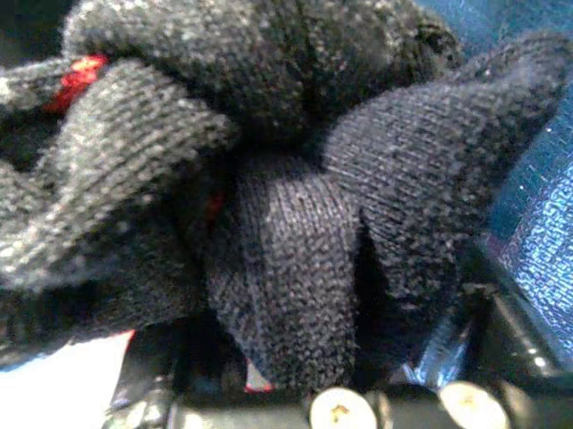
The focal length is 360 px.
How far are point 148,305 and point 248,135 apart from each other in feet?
0.095

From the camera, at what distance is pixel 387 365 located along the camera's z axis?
60mm

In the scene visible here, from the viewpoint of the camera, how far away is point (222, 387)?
0.061m

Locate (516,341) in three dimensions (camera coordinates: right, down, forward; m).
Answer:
(0.037, 0.021, 0.058)

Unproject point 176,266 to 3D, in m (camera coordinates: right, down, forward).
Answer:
(-0.016, 0.008, 0.052)

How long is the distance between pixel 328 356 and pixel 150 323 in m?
0.028

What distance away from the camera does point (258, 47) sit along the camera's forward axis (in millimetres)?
47

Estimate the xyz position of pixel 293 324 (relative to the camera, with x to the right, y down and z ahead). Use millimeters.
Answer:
(1, 16, 51)

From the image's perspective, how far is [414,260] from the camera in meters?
0.050

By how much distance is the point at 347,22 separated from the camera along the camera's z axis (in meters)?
0.049

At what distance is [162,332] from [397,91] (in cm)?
5.3

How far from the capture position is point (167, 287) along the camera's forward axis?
0.053 meters

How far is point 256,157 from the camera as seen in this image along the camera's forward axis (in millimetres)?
53

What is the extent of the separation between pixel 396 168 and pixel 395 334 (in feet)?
0.087

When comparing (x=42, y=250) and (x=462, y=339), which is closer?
(x=42, y=250)

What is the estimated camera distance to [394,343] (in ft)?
0.189

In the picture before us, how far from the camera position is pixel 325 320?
0.051 metres

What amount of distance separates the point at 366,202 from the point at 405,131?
0.035 ft
